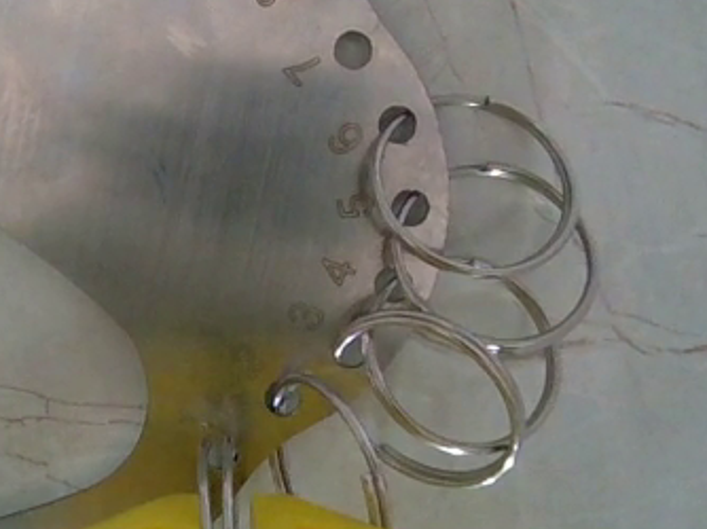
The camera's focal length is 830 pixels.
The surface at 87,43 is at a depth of 3.6 in.
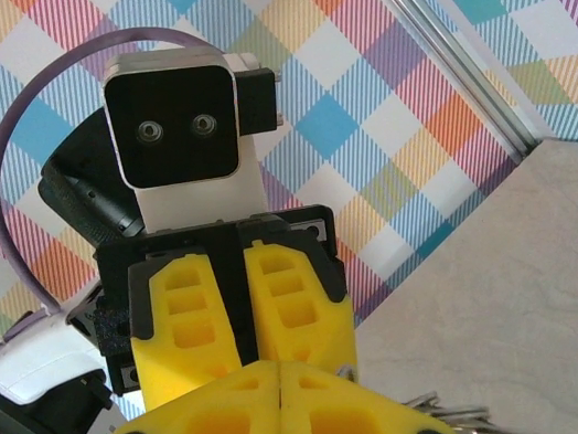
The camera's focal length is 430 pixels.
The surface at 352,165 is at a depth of 32.1 in.
